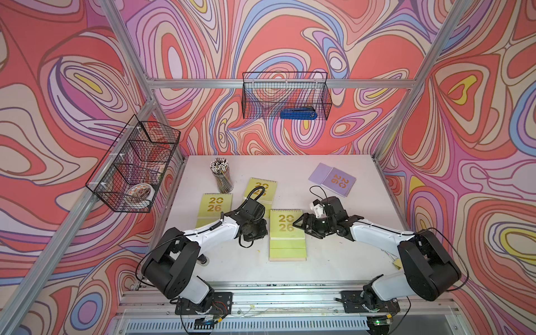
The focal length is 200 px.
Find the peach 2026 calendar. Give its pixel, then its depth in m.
(272, 259), 0.849 m
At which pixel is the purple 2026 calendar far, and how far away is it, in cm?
(333, 178), 110.8 cm
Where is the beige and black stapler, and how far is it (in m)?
(201, 260), 0.807 m
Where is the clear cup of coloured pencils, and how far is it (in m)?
(220, 167), 0.927 m
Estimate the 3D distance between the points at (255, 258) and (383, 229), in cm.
51.6
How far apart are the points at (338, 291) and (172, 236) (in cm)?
66.1
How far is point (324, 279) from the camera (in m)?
0.808
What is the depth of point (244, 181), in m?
1.114
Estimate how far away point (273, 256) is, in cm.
83.4
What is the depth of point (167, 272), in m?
0.443
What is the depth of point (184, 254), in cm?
44.5
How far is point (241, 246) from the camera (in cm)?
72.8
